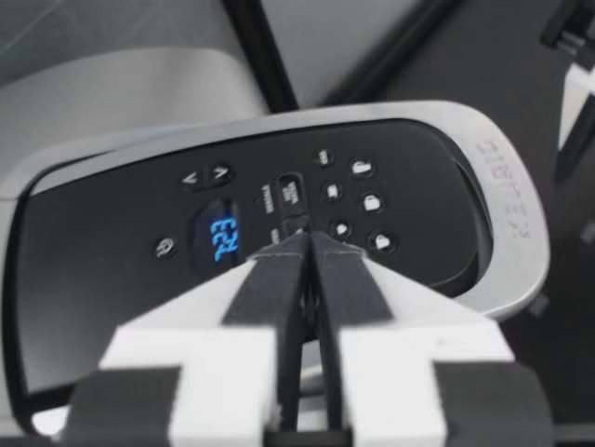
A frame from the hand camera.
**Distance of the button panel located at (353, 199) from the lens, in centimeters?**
22.1 cm

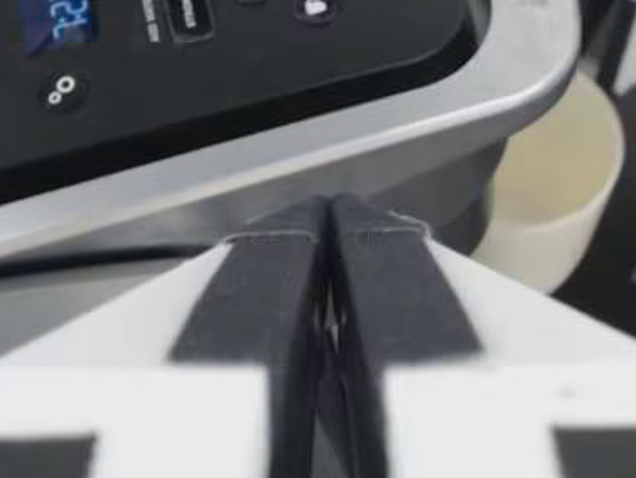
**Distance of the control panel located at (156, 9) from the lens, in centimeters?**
24.6 cm

